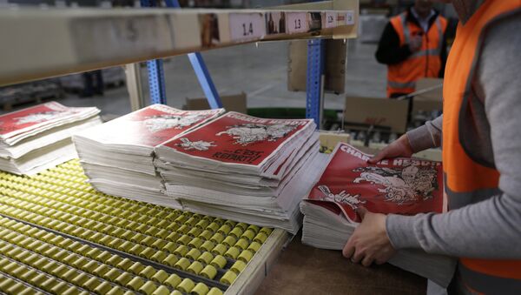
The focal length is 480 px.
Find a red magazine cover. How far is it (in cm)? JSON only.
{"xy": [238, 139], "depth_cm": 123.1}
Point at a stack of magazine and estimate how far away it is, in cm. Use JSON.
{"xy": [243, 168], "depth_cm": 106.4}
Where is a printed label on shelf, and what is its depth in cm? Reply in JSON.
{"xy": [118, 36], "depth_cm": 63.2}
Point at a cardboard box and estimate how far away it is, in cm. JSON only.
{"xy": [377, 112], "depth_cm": 294.3}
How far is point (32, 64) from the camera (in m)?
0.580
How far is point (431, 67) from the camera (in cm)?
315.2
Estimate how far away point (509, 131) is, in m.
0.750
